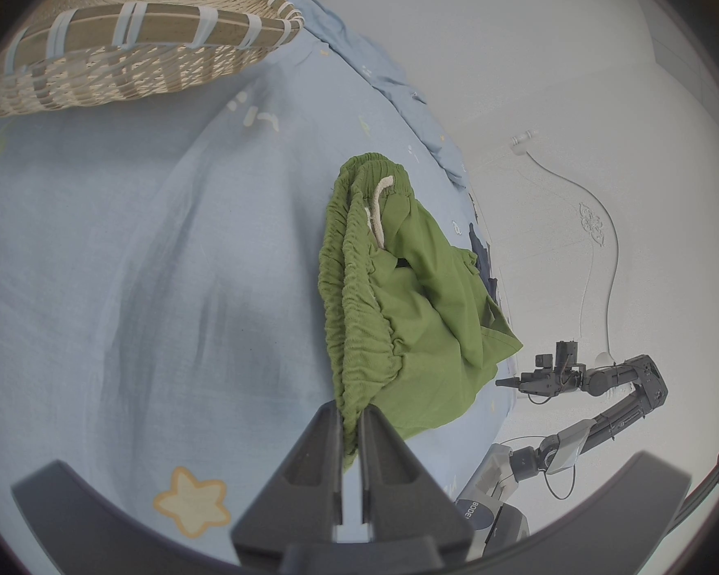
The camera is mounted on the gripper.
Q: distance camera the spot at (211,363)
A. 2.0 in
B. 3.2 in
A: B
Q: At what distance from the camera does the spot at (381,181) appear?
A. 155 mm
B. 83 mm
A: A
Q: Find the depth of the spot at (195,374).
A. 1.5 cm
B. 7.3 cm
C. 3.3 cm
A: B
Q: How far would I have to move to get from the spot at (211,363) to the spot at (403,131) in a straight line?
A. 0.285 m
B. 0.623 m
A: B
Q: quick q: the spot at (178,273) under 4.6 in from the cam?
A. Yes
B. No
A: A
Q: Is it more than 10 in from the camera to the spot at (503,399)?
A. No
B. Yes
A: B
